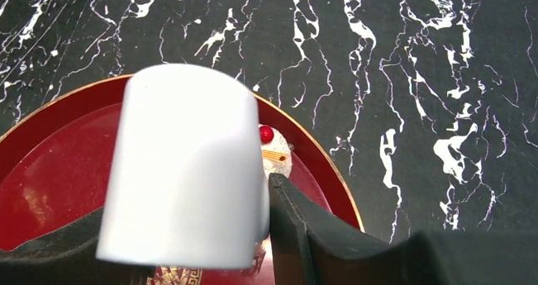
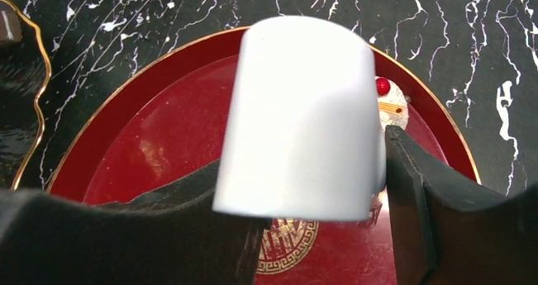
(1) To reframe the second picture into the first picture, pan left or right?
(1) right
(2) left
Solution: (1) right
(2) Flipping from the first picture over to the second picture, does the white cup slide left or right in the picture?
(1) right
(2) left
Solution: (1) right
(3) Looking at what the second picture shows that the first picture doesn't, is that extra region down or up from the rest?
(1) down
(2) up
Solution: (1) down
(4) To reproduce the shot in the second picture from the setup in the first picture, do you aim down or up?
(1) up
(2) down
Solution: (2) down
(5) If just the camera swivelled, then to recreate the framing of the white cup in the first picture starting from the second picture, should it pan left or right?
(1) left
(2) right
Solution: (2) right
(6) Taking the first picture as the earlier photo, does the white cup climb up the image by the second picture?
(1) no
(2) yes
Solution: (2) yes
